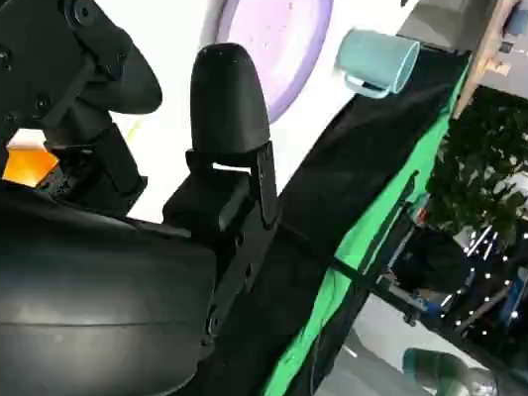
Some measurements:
The teal mug is approximately 116 mm in width.
The depth at the teal mug is 543 mm.
The purple plate has a depth from the camera of 400 mm.
